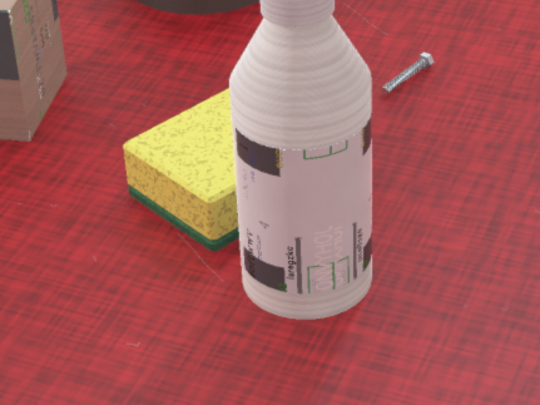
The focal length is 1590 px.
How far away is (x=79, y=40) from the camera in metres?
0.912

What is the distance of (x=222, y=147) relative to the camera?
76.5 centimetres

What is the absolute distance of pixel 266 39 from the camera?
0.648 m

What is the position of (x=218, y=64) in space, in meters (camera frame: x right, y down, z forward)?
(-0.029, -0.077, 0.885)

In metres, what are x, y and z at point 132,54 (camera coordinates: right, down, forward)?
(-0.078, -0.084, 0.898)

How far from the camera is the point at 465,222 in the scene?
0.762m

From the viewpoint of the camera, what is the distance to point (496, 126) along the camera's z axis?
825 mm

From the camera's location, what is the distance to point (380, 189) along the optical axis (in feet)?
2.578

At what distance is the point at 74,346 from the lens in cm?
70.3

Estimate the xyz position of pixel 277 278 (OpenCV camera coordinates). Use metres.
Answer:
(0.003, 0.034, 0.701)

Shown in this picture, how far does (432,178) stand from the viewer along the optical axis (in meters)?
0.791

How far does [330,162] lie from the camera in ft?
2.172
